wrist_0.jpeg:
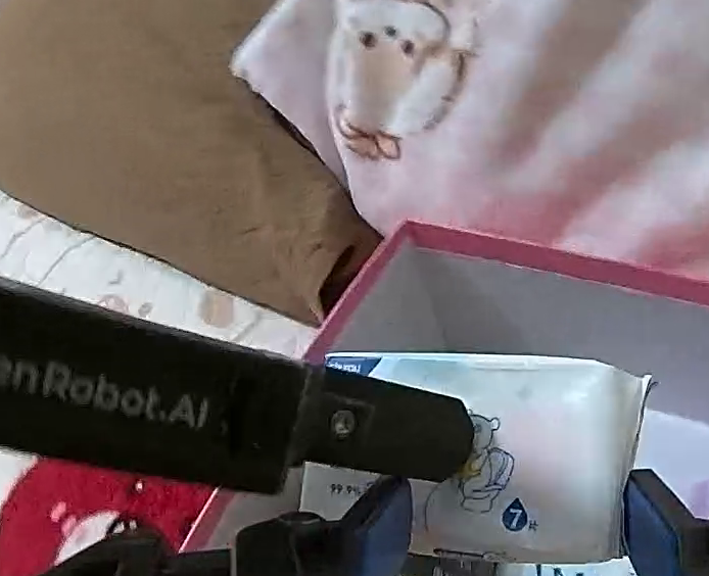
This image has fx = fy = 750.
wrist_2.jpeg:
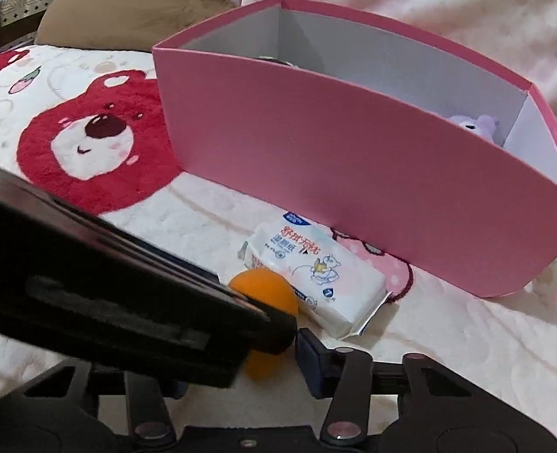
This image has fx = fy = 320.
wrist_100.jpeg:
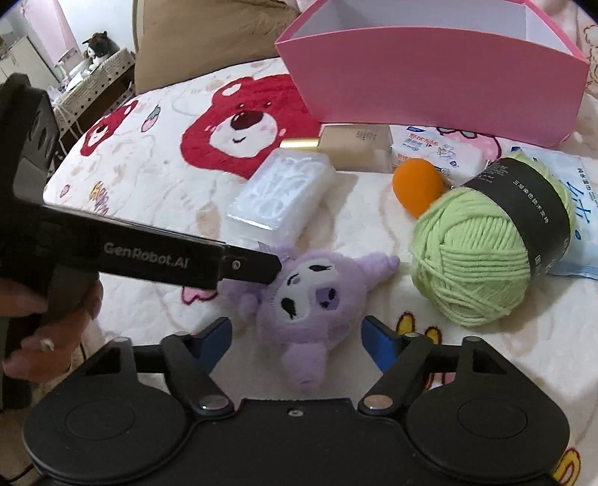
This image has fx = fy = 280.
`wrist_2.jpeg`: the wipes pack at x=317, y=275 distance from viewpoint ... 6.8 inches.
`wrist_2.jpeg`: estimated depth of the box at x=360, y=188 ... 7.5 inches.
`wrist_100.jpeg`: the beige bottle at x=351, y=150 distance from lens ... 8.9 inches.
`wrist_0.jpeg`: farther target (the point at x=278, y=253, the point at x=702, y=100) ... The point at x=278, y=253.
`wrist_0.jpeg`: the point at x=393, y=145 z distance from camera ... 15.6 inches.
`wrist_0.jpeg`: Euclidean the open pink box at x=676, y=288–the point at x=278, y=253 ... 9.4 inches.
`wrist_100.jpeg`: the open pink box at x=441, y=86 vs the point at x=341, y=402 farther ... The open pink box at x=441, y=86.
